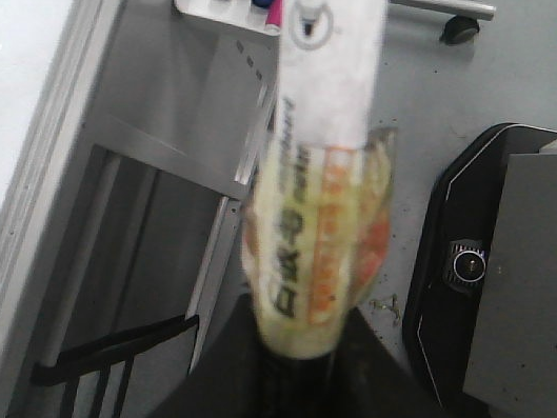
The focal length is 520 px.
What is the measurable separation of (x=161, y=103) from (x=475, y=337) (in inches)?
23.59

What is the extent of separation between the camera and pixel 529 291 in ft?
2.12

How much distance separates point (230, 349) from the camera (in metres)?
0.09

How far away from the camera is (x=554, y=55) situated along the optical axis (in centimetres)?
98.1

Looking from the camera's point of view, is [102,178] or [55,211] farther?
[102,178]

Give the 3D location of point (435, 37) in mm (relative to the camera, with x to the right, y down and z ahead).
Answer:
(313, -343, 1018)

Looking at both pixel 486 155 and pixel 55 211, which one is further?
pixel 486 155

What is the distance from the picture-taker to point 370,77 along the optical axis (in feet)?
0.25

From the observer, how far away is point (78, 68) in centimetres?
22.2

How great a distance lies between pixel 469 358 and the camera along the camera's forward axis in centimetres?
80.7

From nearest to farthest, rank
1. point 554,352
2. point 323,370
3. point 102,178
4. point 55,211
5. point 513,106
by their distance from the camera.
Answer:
point 323,370
point 55,211
point 102,178
point 554,352
point 513,106

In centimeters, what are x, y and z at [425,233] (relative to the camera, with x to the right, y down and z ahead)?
(26.6, 4.4, 93.1)

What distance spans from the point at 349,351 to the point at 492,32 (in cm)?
106.8

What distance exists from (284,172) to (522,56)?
1.06 metres

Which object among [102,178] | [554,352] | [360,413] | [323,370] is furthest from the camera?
[554,352]

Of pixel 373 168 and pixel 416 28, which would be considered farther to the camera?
pixel 416 28

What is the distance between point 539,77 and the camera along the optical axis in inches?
38.65

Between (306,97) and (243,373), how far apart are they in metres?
0.04

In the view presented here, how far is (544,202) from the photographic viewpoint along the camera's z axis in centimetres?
65.5

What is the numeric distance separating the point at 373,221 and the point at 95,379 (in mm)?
352

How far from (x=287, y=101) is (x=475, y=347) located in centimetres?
77.1

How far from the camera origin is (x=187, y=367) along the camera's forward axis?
596 mm

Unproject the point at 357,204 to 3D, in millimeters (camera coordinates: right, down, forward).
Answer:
(13, -1, 86)
